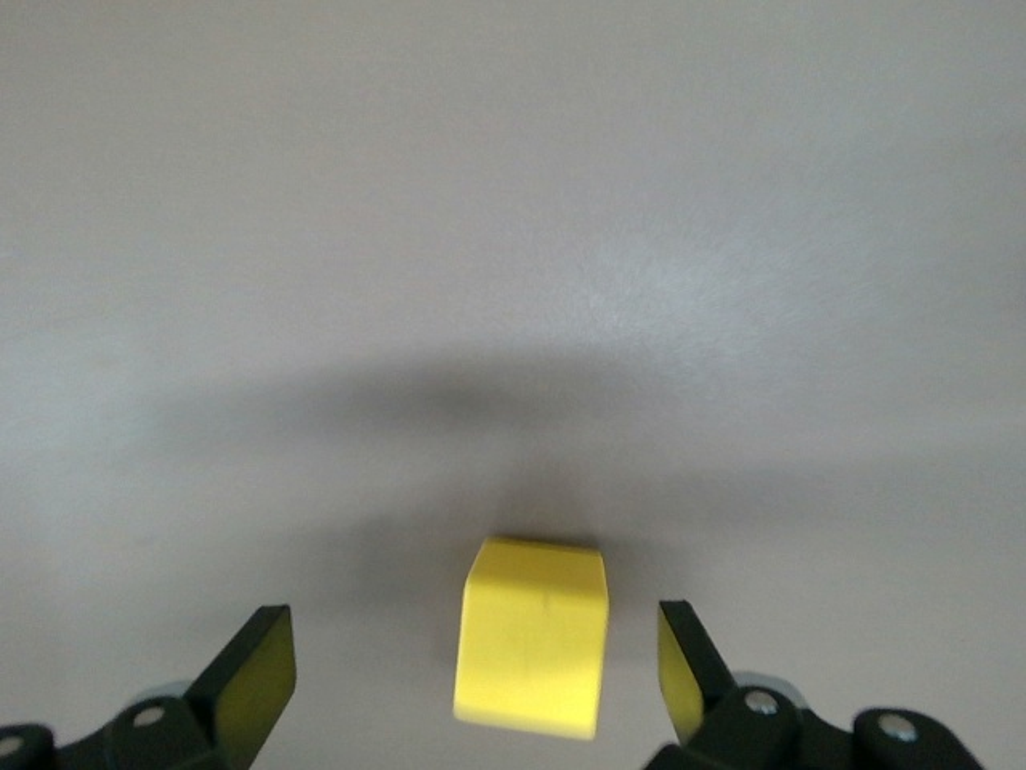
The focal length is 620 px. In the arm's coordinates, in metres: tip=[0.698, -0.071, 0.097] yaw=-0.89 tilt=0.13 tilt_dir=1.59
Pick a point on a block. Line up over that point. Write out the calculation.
Block: pixel (536, 656)
Going straight down, the gripper lands at: (512, 521)
Error right in the picture ≈ 0.013 m
Error up in the picture ≈ -0.035 m
Picture right, in the arm's axes = (cos(yaw), sin(yaw)) = (cos(-0.89), sin(-0.89)) = (0.629, -0.777)
Picture up, in the arm's axes = (-sin(yaw), cos(yaw)) = (0.777, 0.629)
Move = error right × picture right + error up × picture up = 0.013 × (0.629, -0.777) + (-0.035) × (0.777, 0.629) = (-0.019, -0.032) m
Target = tip + move = (0.698, -0.071) + (-0.019, -0.032) = (0.679, -0.103) m
Length of the move = √((-0.019)² + (-0.032)²) = 0.037 m
Lined up before moving (within 0.02 m)? 0.037 ≥ 0.02, so no
